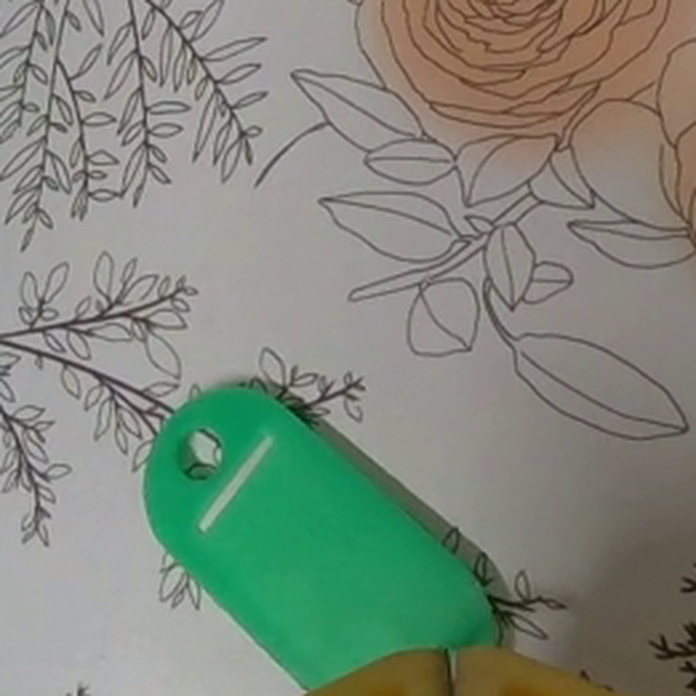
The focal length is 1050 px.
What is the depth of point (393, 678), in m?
0.084
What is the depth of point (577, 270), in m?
0.115
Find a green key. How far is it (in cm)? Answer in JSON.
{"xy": [289, 537], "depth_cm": 11.7}
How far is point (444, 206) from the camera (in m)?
0.122
